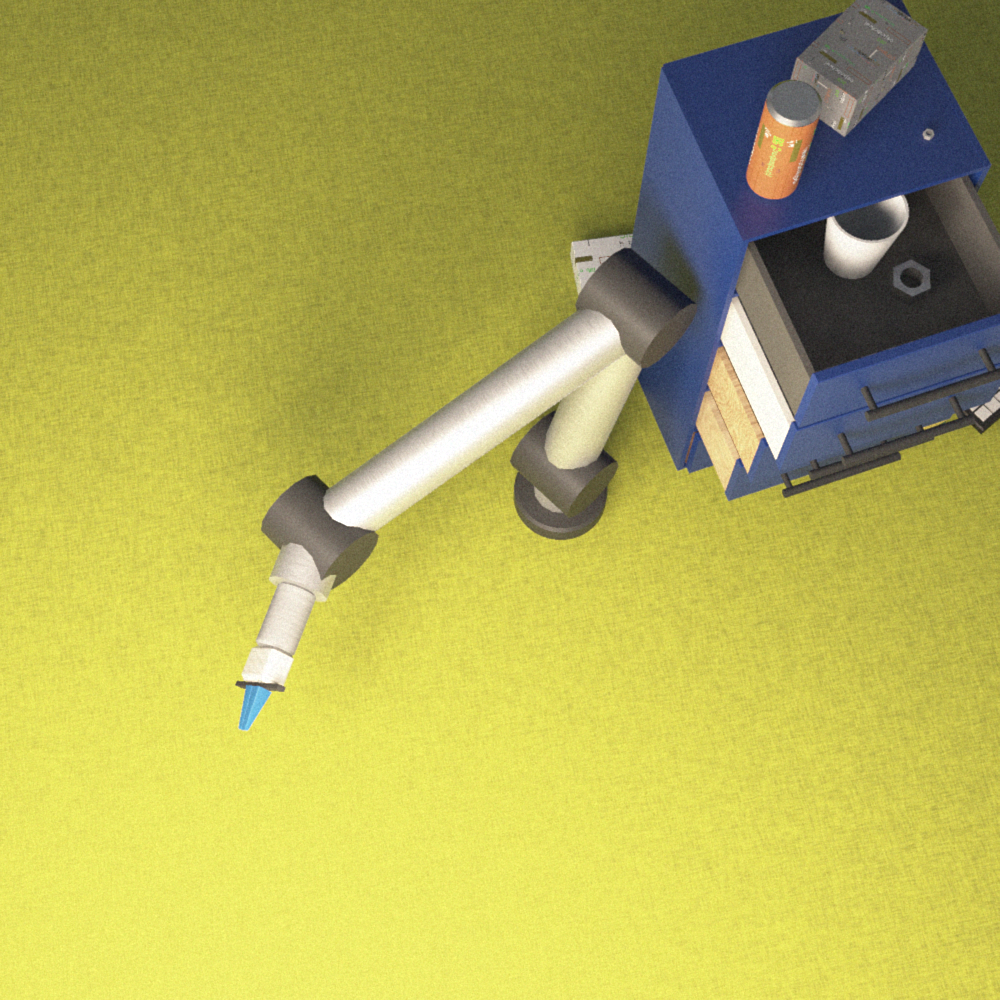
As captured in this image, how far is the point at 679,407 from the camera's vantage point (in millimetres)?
2160

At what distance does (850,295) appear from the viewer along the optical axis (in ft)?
6.04

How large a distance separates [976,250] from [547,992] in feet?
3.15

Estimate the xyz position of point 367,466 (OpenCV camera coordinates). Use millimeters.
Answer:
(-148, -38, 1949)

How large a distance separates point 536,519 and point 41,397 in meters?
0.68

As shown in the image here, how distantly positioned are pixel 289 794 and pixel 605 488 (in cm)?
55.0

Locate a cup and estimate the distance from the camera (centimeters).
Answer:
(863,225), 184.9 centimeters

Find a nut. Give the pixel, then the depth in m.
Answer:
(913, 273), 1.840 m

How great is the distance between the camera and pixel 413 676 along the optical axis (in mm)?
2155

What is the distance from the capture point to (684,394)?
2.12 meters

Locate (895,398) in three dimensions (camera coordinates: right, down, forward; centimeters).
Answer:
(41.1, -10.5, 180.8)

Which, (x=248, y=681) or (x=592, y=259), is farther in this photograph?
(x=592, y=259)

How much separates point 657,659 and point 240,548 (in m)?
0.55

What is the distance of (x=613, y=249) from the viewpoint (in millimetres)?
2349

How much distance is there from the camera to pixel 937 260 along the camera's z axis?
1858mm

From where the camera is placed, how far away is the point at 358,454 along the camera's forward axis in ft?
7.44

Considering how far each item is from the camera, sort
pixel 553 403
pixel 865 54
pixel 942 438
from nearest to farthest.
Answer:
pixel 865 54 < pixel 553 403 < pixel 942 438

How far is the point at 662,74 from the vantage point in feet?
5.96
